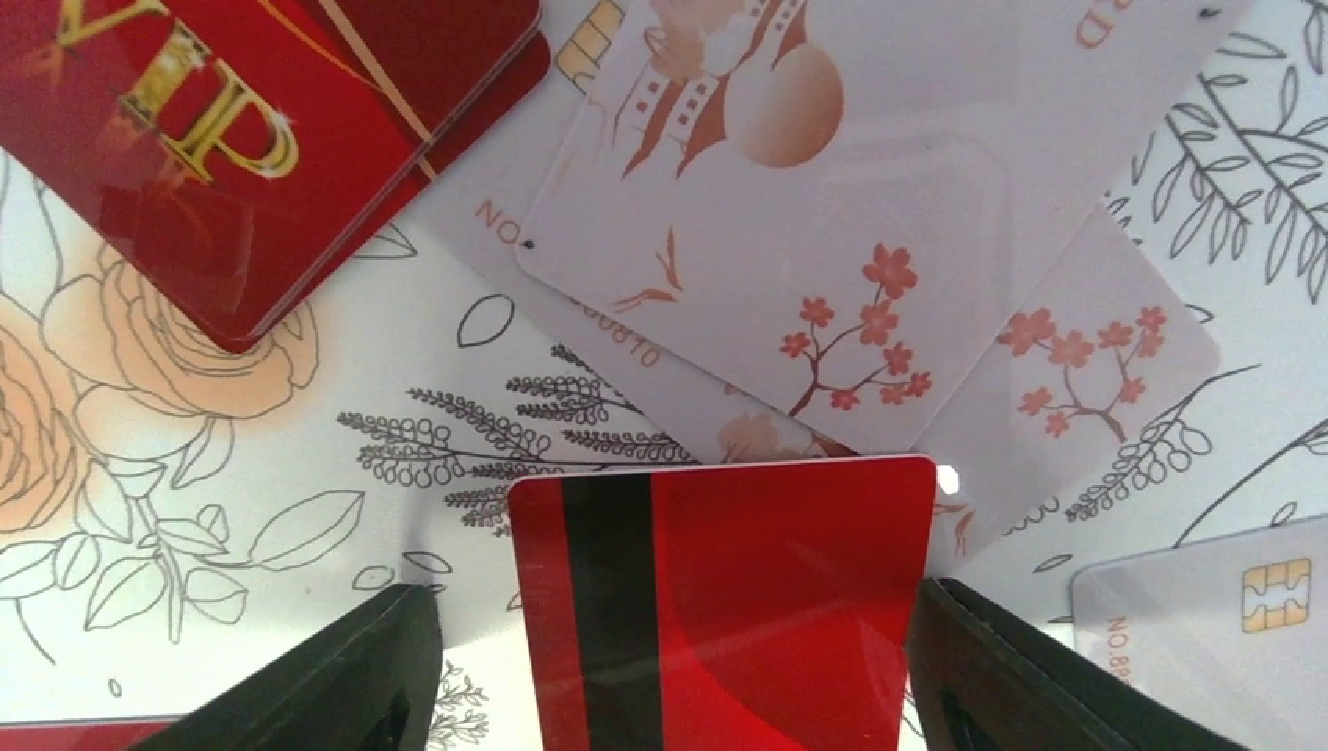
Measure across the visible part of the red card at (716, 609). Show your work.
True size ≈ 5.4 cm
Opposite edges: (526, 616), (912, 602)
Apparent size = √((912 − 526)² + (616 − 602)²) = 386 px
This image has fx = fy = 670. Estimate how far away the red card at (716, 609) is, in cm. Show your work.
Depth = focal length × true size ÷ apparent size = 670 × 5.4 ÷ 386 = 9.4 cm
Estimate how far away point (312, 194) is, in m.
0.07
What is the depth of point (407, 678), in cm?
8.7
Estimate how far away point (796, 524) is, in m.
0.09
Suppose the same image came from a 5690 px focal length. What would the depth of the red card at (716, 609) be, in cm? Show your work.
Depth = focal length × true size ÷ apparent size = 5690 × 5.4 ÷ 386 = 79.6 cm
